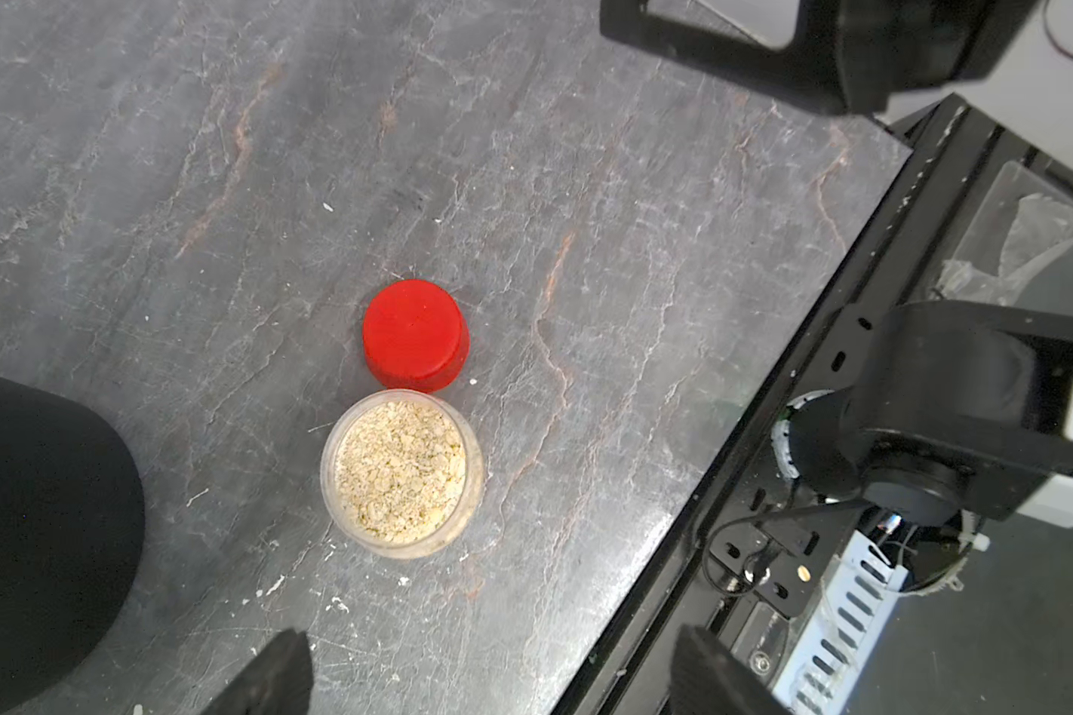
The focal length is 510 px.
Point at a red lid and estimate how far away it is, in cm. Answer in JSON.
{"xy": [415, 332], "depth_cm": 32.6}
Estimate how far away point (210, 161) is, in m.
0.38
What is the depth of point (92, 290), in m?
0.35
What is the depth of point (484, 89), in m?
0.41
